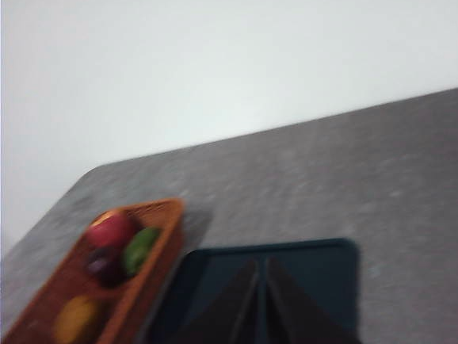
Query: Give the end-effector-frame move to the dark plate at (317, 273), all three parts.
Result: Right: 70 mm / down: 188 mm / forward: 265 mm.
